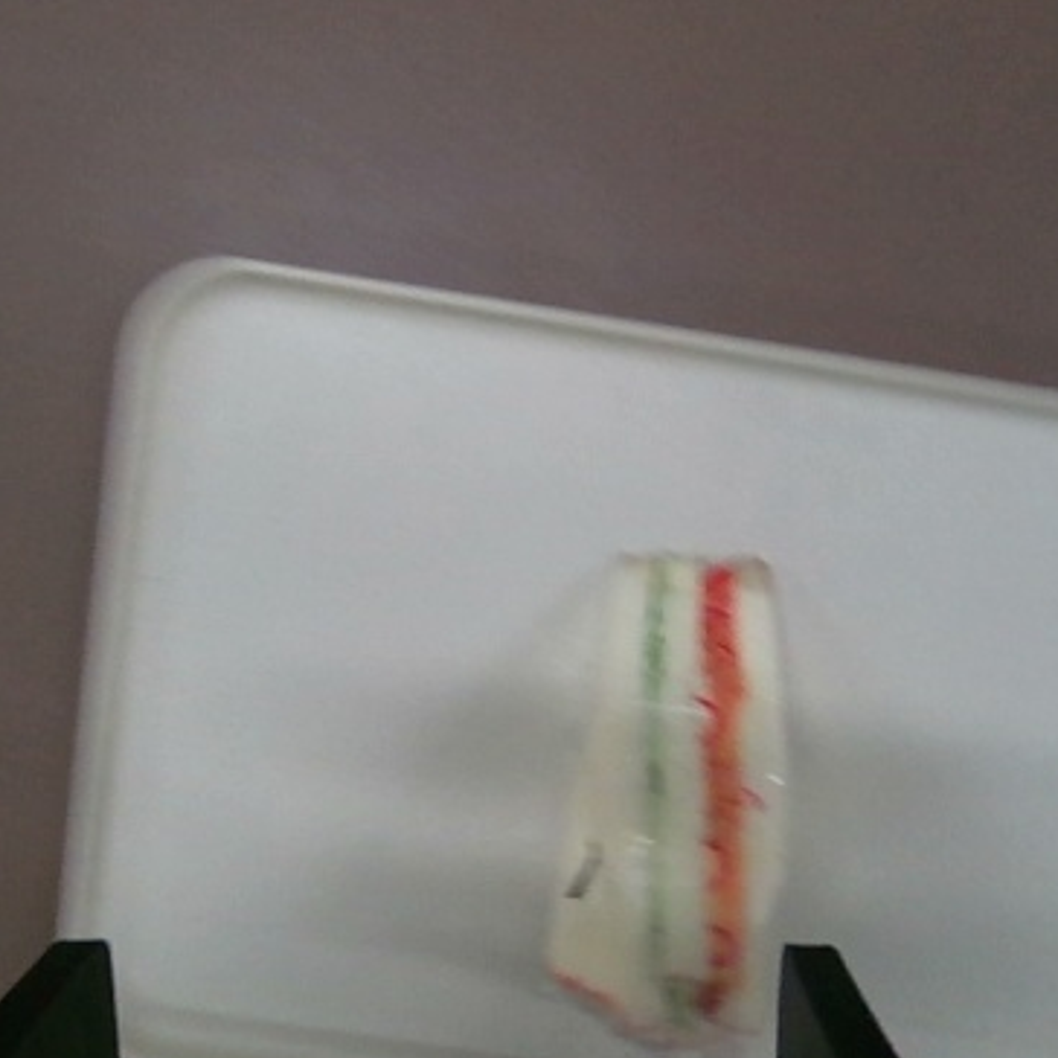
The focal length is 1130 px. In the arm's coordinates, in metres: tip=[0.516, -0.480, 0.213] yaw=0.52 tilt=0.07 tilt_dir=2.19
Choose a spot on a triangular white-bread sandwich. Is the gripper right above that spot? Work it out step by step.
Triangular white-bread sandwich: pixel (669, 867)
Where the gripper would land: (503, 699)
Gap right in the picture ≈ 0.053 m
Gap up in the picture ≈ -0.052 m
Picture right, in the arm's axes = (cos(yaw), sin(yaw)) = (cos(0.52), sin(0.52)) = (0.868, 0.497)
Picture up, in the arm's axes = (-sin(yaw), cos(yaw)) = (-0.497, 0.868)
Move = gap right · picture right + gap up · picture up = 0.053 · (0.868, 0.497) + (-0.052) · (-0.497, 0.868) = (0.072, -0.019) m
Target = tip + move = (0.516, -0.480) + (0.072, -0.019) = (0.588, -0.499) m
Length of the move = √(0.072² + (-0.019)²) = 0.074 m
Lined up (within 0.02 m)? 0.074 ≥ 0.02, so no
